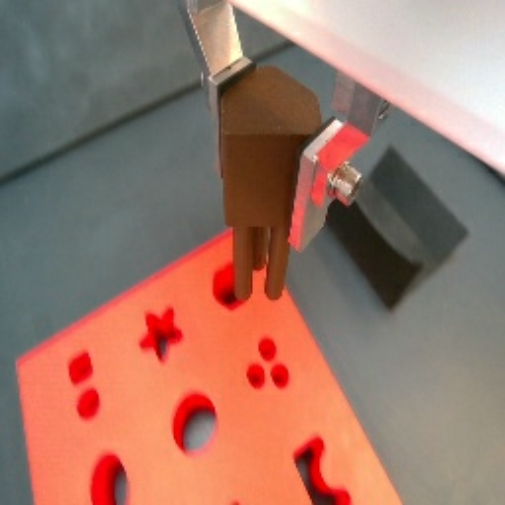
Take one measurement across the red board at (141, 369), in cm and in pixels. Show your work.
Actual size ≈ 26.0 cm
Edges: (18, 369), (328, 369)
Size in the image = 328 − 18 = 310 px
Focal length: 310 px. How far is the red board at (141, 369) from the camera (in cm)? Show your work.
Distance from the camera = focal length × actual size / size in the image = 310 × 26.0 / 310 = 26.0 cm
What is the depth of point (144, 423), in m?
0.24
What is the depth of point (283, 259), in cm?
16.7
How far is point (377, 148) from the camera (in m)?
0.43
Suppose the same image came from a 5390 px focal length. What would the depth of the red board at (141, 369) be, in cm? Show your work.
Distance from the camera = focal length × actual size / size in the image = 5390 × 26.0 / 310 = 452.1 cm
